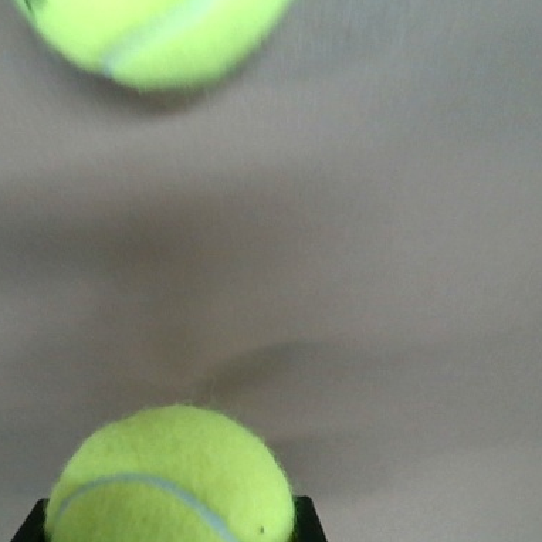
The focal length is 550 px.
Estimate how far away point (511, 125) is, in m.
0.152
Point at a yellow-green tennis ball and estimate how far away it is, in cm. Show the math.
Location: (170, 515)
Endpoints: (47, 532), (292, 532)
Apparent span = 292 − 47 = 245 px
Physical span ≈ 5.8 cm
Distance from the camera = focal length × physical span / apparent span = 550 × 5.8 / 245 = 13.0 cm
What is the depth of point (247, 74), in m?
0.148
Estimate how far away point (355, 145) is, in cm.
15.4
